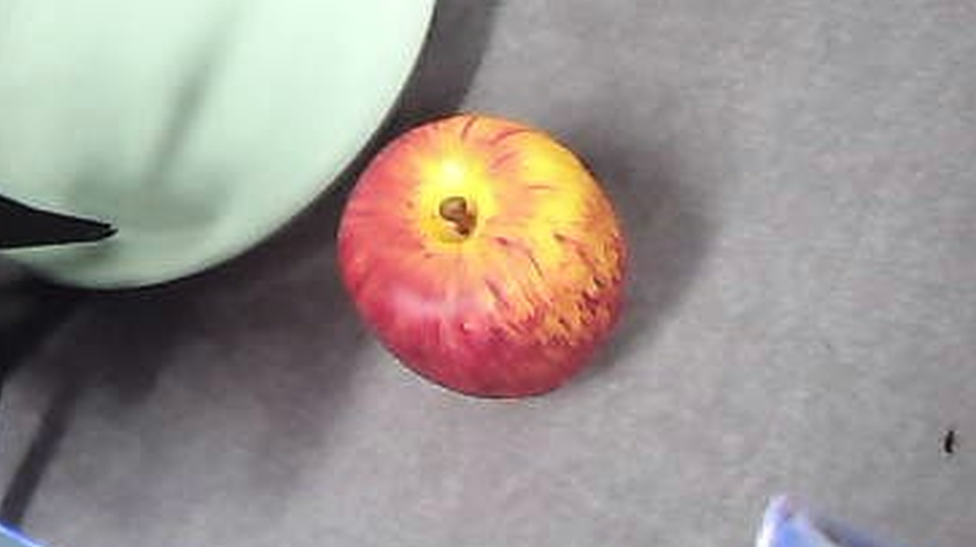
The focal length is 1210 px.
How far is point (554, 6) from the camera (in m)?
0.382
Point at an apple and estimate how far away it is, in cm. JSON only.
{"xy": [481, 235], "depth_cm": 29.6}
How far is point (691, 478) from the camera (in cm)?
32.2
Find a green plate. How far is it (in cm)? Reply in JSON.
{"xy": [181, 4], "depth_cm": 43.9}
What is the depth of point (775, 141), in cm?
34.2
